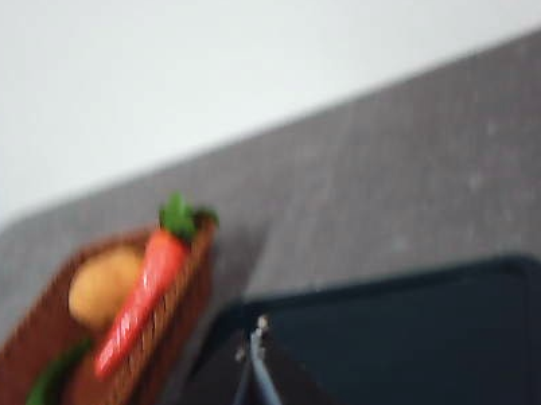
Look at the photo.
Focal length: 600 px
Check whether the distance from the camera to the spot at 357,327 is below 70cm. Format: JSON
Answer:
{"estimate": true}
